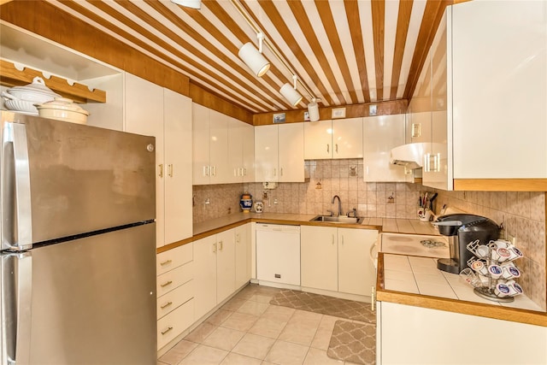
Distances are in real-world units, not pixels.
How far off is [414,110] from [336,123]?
1219 mm

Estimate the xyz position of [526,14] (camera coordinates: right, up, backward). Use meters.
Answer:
(0.98, 0.65, -1.02)

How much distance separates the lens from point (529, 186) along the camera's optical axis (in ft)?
3.37

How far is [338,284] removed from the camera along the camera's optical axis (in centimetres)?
309

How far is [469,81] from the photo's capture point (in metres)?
1.10

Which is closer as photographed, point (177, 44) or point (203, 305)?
point (177, 44)

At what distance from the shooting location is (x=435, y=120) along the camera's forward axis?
1.38 m

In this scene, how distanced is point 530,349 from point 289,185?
3.00m

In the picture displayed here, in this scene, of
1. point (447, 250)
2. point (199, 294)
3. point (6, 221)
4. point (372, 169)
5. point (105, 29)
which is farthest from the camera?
point (372, 169)

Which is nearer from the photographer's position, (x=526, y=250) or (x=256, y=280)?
(x=526, y=250)

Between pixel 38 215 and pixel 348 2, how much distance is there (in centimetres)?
176

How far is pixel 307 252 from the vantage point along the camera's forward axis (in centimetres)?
322

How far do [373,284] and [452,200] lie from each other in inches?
47.8

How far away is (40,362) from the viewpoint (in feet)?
3.53

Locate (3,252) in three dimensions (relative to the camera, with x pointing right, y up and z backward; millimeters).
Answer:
(-1029, -267, -1003)

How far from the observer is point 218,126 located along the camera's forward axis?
3.04 m

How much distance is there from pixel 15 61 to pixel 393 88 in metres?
3.01

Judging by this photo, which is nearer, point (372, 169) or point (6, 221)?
point (6, 221)

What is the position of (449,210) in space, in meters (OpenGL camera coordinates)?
(1.48, -0.24, -2.22)

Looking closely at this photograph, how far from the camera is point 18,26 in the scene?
1.28 m

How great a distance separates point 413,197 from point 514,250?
226 cm

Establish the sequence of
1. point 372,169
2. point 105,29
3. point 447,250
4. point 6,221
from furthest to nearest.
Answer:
point 372,169
point 447,250
point 105,29
point 6,221

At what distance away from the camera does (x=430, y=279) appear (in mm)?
1423
